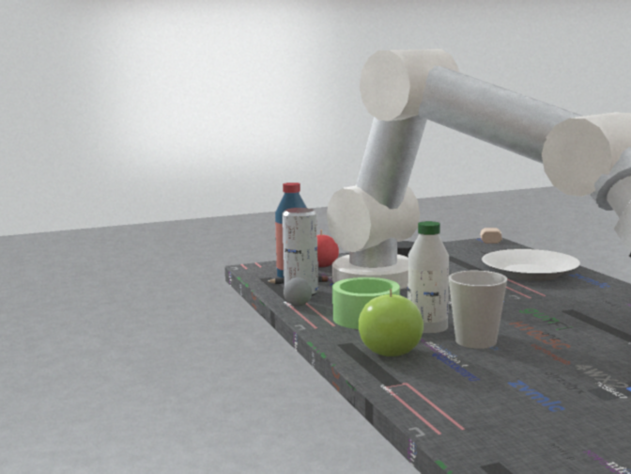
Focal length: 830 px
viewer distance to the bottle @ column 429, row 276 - 3.6 ft
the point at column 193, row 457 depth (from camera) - 8.0 ft
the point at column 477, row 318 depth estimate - 3.4 ft
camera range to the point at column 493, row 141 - 3.8 ft
